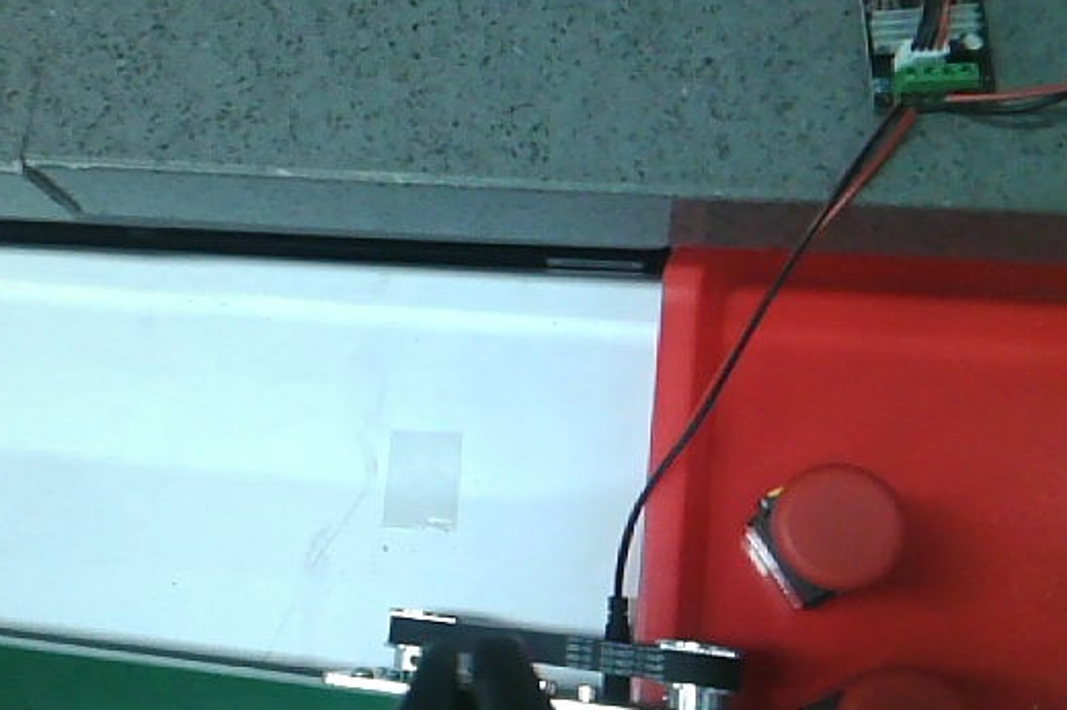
Q: Can I get the width of the red button @ (x=840, y=530) (mm)?
A: 36 mm
Q: Please compute the straight-line distance between the red button @ (x=840, y=530) and the red tray @ (x=963, y=378). Give it in mm.
A: 117 mm
Q: How much distance separates the camera from the red tray (mm)?
A: 372 mm
Q: Guess how far the red button @ (x=840, y=530) is from the lens. Give it in mm.
A: 295 mm
